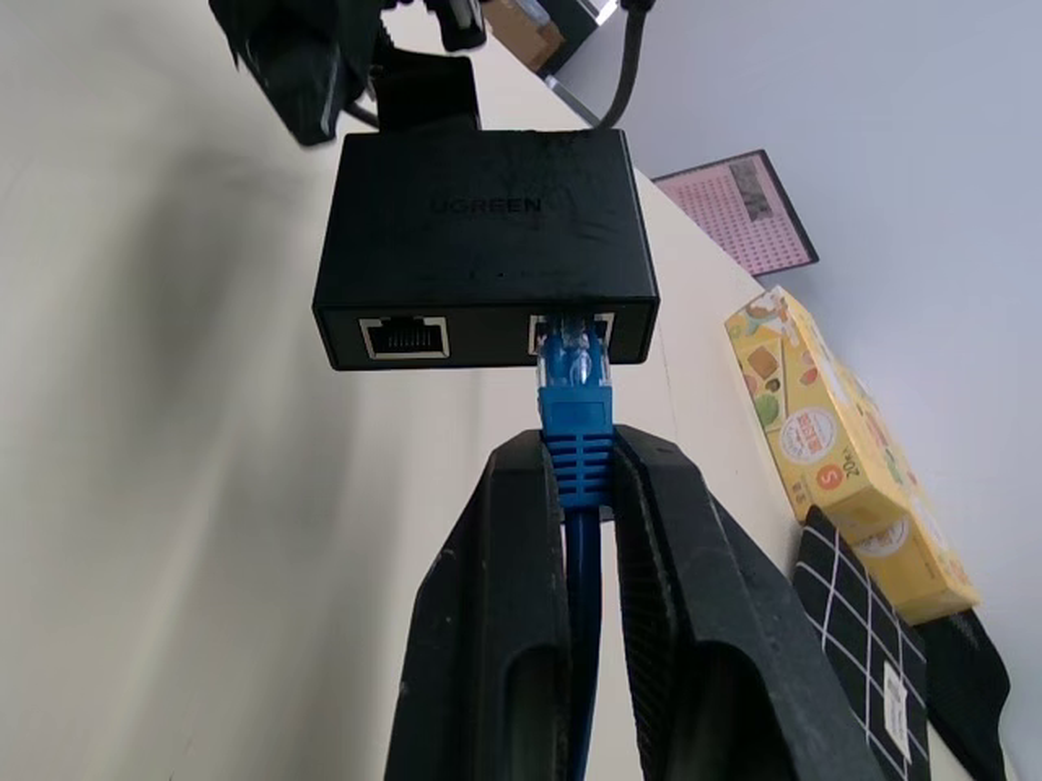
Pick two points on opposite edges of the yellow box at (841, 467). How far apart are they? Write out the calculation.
Real span ≈ 28.1 cm
Opposite edges: (753, 301), (922, 620)
Span in pixels = √((922 - 753)² + (620 - 301)²) = 361 px
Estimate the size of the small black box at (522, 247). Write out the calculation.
Real span ≈ 6.2 cm
Opposite edges: (325, 252), (647, 245)
Span in pixels = √((647 - 325)² + (252 - 245)²) = 322 px
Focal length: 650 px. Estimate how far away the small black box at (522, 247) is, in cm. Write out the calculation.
Depth = focal length · real span / span in pixels = 650 · 6.2 / 322 = 12.5 cm
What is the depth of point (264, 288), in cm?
22.9
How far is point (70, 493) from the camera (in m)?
0.152
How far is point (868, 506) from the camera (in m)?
0.450
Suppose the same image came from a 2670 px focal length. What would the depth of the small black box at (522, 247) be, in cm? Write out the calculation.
Depth = focal length · real span / span in pixels = 2670 · 6.2 / 322 = 51.4 cm
